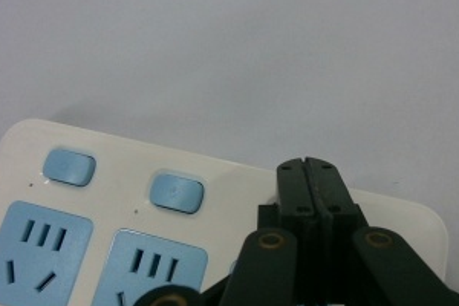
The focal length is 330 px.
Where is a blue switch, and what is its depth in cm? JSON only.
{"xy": [68, 167], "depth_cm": 11.9}
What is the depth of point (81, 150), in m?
0.122
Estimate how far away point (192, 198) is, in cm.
11.3
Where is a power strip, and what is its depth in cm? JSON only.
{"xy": [110, 216], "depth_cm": 11.5}
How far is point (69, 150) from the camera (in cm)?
12.2
